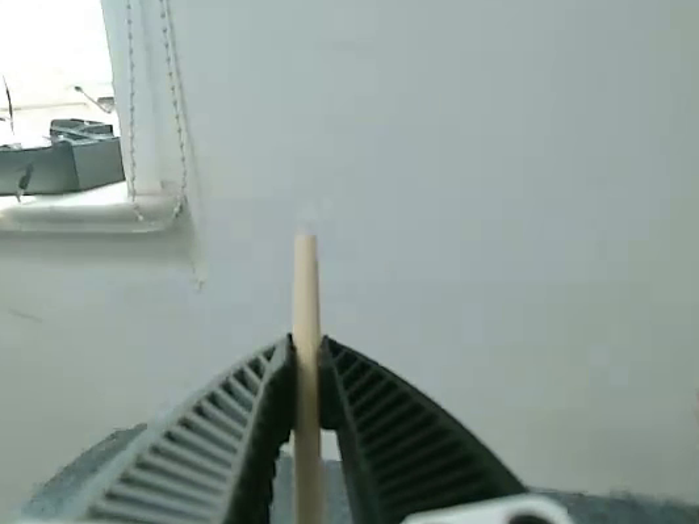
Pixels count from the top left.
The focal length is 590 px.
[request] When you look at this picture and think about how far things are from the camera, which would you say is nearer, the surface at 481,33 or the surface at 565,410?
A) the surface at 481,33
B) the surface at 565,410
[reply] A) the surface at 481,33
[request] Tell me the distance between the camera and the surface at 145,7.
A) 39 in
B) 23 in
C) 66 in
D) 112 in
[reply] B) 23 in
[request] Find the depth of the surface at 482,147.
A) 11 in
B) 21 in
[reply] B) 21 in
[request] From the camera, how far is the surface at 519,198?
A) 42 in
B) 82 in
C) 161 in
D) 21 in
[reply] D) 21 in
[request] For this image, determine the depth of the surface at 183,208.
A) 25 in
B) 13 in
[reply] A) 25 in
